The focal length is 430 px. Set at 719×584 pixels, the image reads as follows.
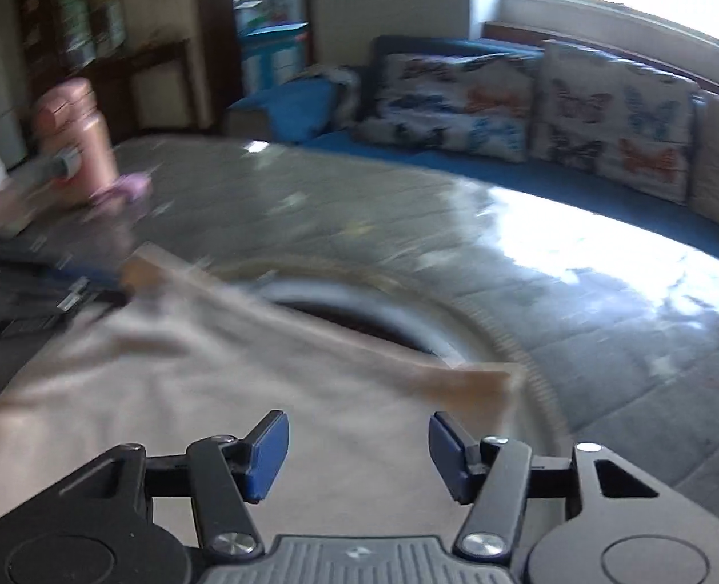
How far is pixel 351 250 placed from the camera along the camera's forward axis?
1.051ft

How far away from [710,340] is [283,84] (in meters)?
1.578

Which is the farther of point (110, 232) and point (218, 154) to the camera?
point (218, 154)

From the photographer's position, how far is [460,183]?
41.4 centimetres

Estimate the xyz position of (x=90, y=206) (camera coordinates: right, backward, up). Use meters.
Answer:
(-0.317, -0.424, 0.106)

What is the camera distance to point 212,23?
2.117 metres

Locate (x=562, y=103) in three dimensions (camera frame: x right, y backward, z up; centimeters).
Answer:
(71.8, -128.7, 68.2)

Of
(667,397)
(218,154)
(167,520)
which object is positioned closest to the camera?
(167,520)

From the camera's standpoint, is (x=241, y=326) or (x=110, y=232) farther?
(x=110, y=232)

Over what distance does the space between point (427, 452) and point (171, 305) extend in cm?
19.1

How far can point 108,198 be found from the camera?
433mm

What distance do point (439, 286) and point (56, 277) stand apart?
256mm

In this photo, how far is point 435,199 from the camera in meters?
0.384

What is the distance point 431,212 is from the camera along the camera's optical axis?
36.4cm

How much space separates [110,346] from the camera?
0.239 m

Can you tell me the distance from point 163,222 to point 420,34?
1706 millimetres

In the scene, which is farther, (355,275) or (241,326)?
(355,275)

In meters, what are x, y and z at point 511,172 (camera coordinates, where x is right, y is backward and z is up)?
(0.481, -1.257, 0.384)

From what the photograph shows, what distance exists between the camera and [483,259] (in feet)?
1.008

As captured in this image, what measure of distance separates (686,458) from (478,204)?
27.8cm

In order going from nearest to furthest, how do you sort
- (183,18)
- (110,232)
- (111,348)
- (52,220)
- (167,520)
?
(167,520) < (111,348) < (110,232) < (52,220) < (183,18)

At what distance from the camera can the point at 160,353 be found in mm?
238

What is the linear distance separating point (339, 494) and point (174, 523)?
76mm
